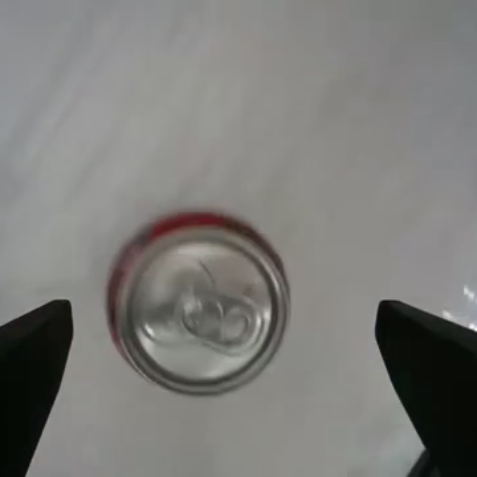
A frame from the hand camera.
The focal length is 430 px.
With 9 centimeters more along my pointing direction, would I still be short of the red canned beverage at (198,308)?
1) Yes
2) No
1)
